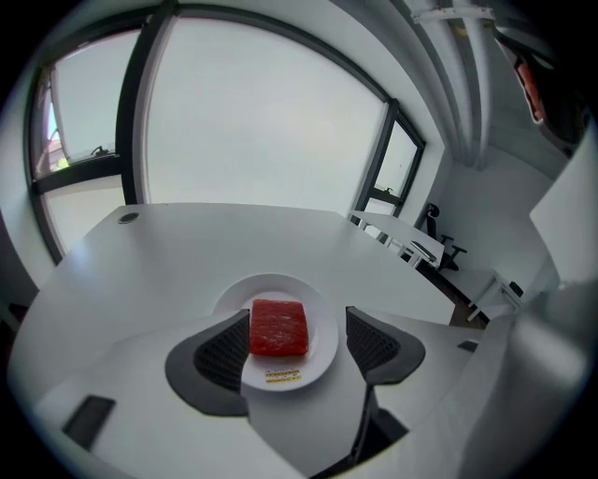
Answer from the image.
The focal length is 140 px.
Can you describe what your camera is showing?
A dark gripper is held over a white table, where a red block that looks like raw meat sits on a round white plate in front of large windows.
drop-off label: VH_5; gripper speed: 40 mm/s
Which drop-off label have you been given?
VH_5
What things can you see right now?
Red meat-like block, white plate, white tables, windows, office chair, gripper fingers
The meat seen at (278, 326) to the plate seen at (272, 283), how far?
73 mm
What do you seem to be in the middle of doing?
I seem to be either picking up the red block from the plate or placing it there.
